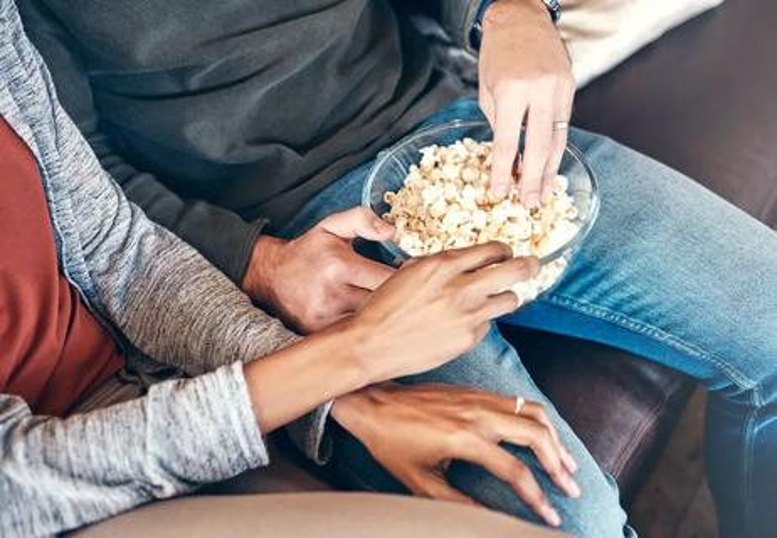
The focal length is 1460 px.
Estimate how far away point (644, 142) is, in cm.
141.6
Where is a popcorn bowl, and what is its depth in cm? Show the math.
Pixel: (481, 131)
Opposite edges: (375, 162), (592, 226)
Span in pixels = √((592 - 375)² + (226 - 162)²) = 226 px
Real span ≈ 19.8 cm
Depth = focal length × real span / span in pixels = 1460 × 19.8 / 226 = 127.9 cm
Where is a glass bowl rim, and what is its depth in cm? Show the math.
Pixel: (480, 125)
Opposite edges: (372, 165), (597, 209)
Span in pixels = √((597 - 372)² + (209 - 165)²) = 229 px
Real span ≈ 20.2 cm
Depth = focal length × real span / span in pixels = 1460 × 20.2 / 229 = 128.8 cm
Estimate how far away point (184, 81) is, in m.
1.240
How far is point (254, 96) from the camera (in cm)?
125.6
